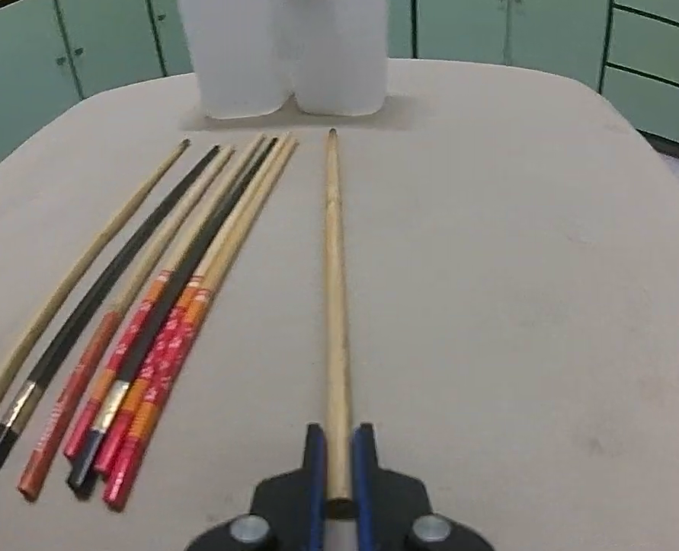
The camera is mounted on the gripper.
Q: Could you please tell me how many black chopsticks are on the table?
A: There are two black chopsticks.
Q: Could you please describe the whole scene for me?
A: A gripper with dark fingers holds a plain wooden chopstick over a pale tabletop. To the left lies a group of chopsticks, some black and some wooden with red or orange decorated ends. White containers stand at the far side of the table, and green cabinets are visible in the background.
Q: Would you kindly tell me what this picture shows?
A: The picture shows a gripper holding a chopstick above a pale table, with more chopsticks lying to the left and white containers and green cabinets behind.
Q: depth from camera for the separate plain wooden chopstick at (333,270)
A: Around 0.186 metres
